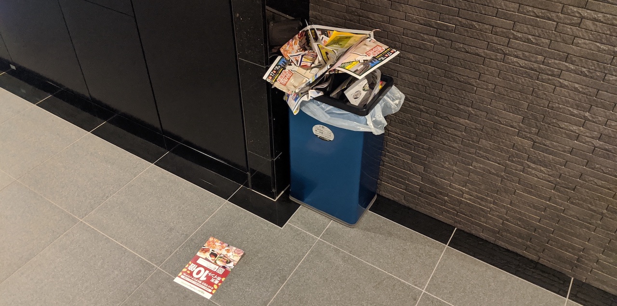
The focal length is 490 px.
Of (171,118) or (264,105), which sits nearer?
(264,105)

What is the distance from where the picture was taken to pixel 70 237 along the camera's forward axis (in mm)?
2125

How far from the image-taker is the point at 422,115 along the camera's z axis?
6.44 feet

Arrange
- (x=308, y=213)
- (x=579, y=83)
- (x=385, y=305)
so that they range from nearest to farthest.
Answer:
(x=579, y=83), (x=385, y=305), (x=308, y=213)

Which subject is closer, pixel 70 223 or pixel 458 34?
pixel 458 34

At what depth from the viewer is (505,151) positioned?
1.85m

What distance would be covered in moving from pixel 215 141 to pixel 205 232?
0.45m

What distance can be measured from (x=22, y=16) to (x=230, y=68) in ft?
4.81

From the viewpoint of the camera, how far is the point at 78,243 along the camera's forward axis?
6.89 feet

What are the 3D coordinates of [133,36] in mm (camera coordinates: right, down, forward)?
(-791, -525, 2193)

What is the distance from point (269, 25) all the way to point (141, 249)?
1.09 m

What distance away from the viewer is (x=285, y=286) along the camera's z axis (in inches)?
76.4

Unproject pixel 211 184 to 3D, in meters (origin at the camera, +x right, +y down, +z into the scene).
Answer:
(-0.47, 0.16, 2.38)

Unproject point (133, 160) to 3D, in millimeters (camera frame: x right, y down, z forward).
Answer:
(-905, 37, 2516)

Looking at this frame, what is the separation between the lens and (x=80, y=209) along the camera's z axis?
7.39 feet

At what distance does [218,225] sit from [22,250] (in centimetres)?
82

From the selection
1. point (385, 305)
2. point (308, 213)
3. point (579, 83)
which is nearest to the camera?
point (579, 83)

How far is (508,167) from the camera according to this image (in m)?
1.88

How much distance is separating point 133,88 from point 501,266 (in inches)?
74.8

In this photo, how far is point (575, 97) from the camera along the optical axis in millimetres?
1597

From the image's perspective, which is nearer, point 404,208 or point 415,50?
point 415,50

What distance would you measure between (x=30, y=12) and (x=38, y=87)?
0.55 m

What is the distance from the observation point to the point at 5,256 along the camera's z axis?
6.72ft
